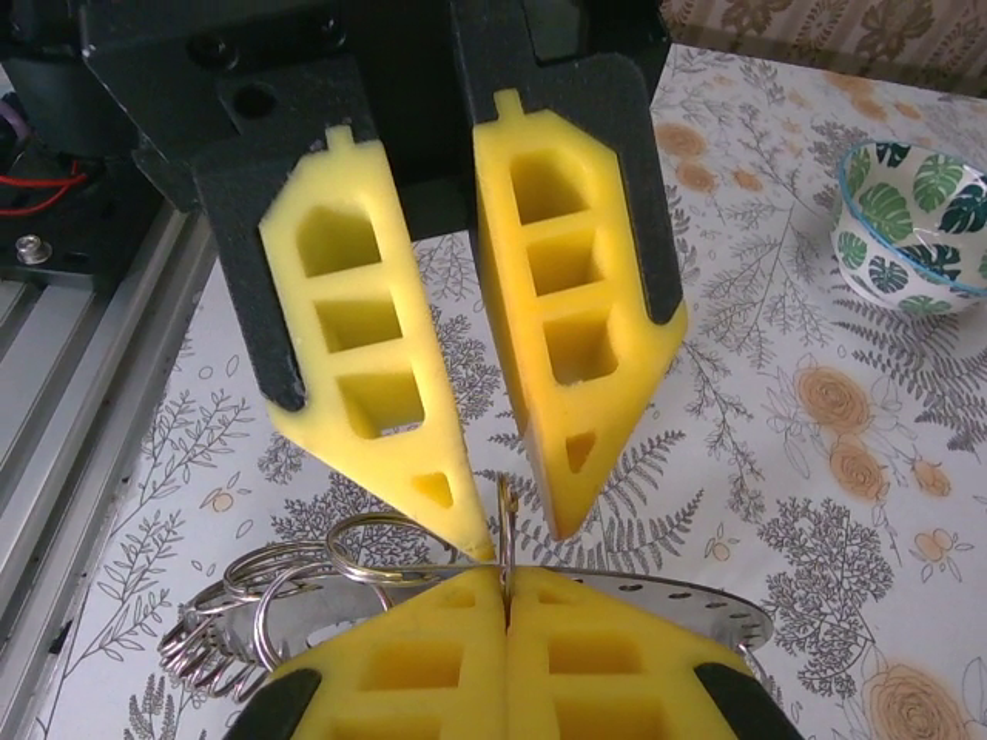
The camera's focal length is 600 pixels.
Operator: How far is the fingertip position from the green-patterned dish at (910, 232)?
Options: 27 cm | 41 cm
Robot: 41 cm
